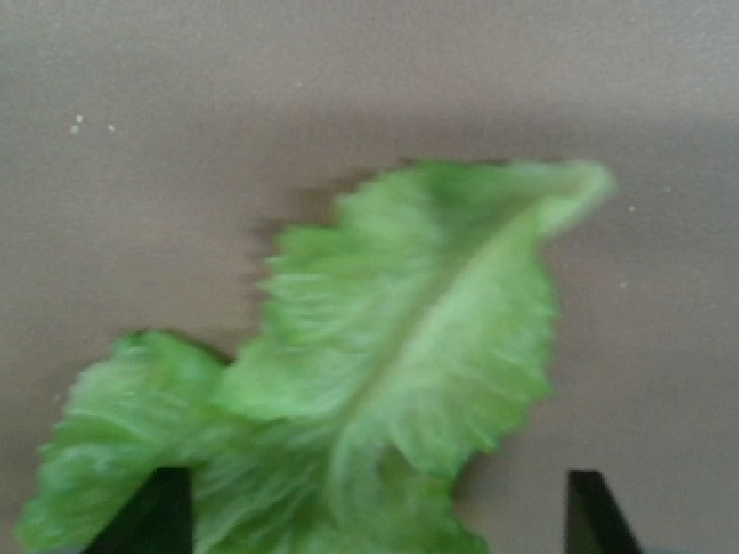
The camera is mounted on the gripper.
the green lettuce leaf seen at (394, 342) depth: 14.8 cm
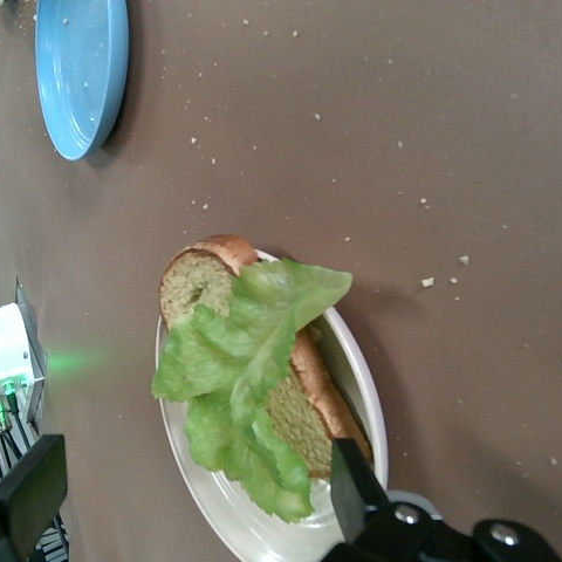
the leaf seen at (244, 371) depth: 22.8 cm
